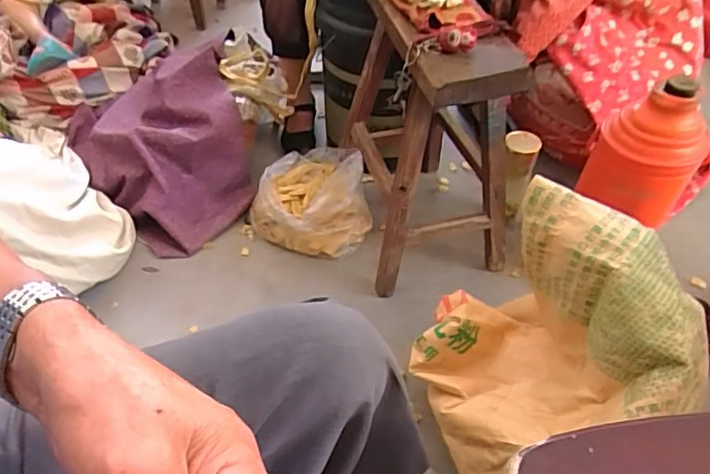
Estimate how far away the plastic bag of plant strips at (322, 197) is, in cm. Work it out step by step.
Opposite edges: (248, 217), (372, 217)
Actual size: about 26.3 cm
Size in the image = 372 - 248 = 124 px
Focal length: about 540 px
Distance from the camera = focal length * actual size / size in the image = 540 * 26.3 / 124 = 114.5 cm
